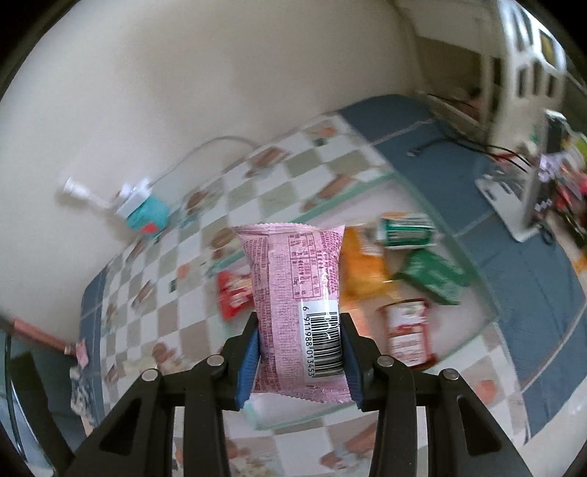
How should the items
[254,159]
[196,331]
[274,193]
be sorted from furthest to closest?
[254,159] > [274,193] > [196,331]

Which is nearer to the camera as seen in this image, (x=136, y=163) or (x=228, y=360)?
(x=228, y=360)

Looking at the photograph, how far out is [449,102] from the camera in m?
0.35

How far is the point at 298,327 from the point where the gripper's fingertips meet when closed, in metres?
0.03

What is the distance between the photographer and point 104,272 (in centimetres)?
55.6

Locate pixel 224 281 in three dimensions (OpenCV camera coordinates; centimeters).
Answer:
(-9.5, 3.0, 28.5)

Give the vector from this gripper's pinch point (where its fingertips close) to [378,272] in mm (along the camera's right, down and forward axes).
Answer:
(76, -23, 76)

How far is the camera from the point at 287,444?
198mm

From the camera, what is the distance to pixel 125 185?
38.1cm

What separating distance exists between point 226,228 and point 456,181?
38.7 centimetres

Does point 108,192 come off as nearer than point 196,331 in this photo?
No

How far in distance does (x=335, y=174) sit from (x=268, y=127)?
0.22 m

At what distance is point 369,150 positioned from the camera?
13.49 inches

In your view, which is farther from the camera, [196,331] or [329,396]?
[196,331]

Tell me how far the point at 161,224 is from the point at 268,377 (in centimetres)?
50.3

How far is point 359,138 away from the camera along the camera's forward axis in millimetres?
364

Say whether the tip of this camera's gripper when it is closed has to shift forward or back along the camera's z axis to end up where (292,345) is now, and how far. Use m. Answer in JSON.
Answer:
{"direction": "back", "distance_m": 0.032}

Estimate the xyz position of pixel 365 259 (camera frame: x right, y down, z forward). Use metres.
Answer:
(0.066, 0.001, 0.213)

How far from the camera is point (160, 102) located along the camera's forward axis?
12.04 inches

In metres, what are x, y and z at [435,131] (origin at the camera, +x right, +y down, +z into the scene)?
(0.256, -0.236, 0.311)

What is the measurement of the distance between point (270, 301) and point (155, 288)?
1.347 feet

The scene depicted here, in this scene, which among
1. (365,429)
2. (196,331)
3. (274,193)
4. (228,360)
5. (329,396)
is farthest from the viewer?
(274,193)

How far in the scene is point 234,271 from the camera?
1.073 ft

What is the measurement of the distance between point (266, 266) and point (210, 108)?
431mm

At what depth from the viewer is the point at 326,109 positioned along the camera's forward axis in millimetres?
436

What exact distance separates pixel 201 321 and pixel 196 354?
0.05 metres

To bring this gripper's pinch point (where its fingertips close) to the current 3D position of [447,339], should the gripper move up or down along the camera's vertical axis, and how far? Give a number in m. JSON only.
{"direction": "down", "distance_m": 0.049}
